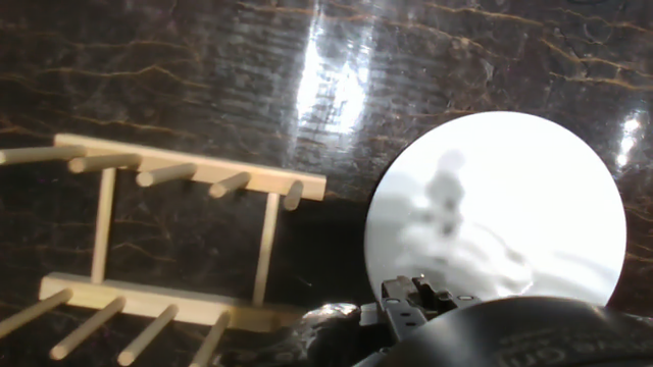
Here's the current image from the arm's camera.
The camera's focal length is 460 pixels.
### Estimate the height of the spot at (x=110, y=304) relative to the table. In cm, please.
3

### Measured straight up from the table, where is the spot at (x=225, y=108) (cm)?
0

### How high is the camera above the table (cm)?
38

